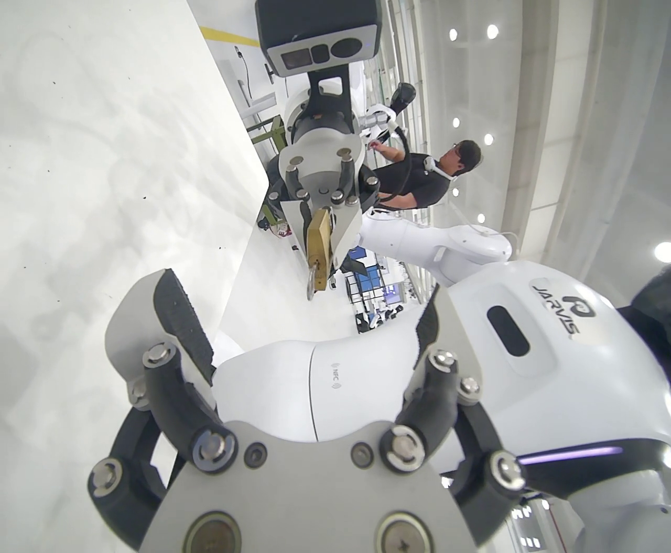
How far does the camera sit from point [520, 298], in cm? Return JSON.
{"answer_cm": 29.2}
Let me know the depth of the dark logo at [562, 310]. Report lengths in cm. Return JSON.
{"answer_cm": 26.3}
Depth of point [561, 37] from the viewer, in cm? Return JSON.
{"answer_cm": 246.2}
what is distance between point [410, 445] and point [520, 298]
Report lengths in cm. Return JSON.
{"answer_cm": 32.4}
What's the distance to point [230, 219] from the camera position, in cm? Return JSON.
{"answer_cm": 42.8}
